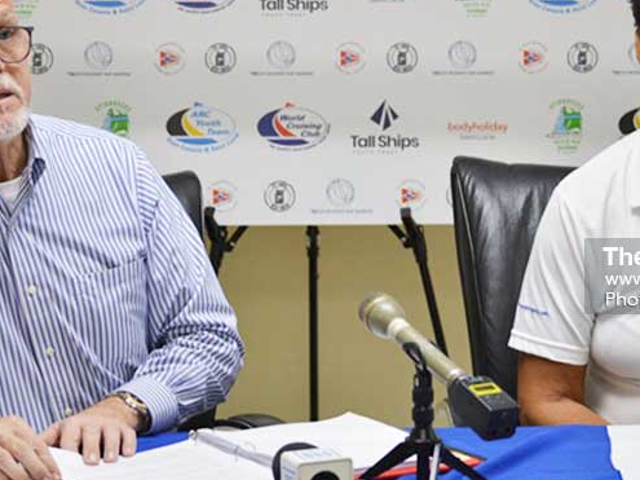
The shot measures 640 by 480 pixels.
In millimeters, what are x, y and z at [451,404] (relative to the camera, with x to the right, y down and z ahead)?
(169, 210, 1541)

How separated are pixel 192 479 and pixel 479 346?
0.98m

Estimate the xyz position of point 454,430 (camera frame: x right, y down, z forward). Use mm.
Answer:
(197, 279, 1767)

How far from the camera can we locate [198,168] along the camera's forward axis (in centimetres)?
336

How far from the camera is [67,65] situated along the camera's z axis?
3.34 meters

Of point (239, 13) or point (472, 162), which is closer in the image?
point (472, 162)

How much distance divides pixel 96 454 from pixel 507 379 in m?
0.96

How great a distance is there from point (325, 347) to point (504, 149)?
93 cm

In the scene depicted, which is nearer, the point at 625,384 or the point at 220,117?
the point at 625,384

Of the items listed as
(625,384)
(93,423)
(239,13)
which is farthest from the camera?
(239,13)

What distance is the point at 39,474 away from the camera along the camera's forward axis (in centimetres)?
153

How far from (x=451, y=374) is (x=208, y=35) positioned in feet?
6.98

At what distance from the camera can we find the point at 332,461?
140 centimetres

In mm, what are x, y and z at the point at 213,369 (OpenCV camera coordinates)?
(-189, 231, 2164)

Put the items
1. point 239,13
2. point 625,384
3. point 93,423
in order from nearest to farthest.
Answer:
point 93,423 < point 625,384 < point 239,13

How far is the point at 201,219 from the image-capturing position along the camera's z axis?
8.21ft

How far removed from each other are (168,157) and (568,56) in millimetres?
1149

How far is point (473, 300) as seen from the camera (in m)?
2.40

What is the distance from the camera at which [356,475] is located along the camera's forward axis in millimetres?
1533

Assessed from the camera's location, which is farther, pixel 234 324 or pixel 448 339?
pixel 448 339

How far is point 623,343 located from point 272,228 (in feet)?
5.97

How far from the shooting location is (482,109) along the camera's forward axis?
335 cm

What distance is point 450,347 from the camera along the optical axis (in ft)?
12.6
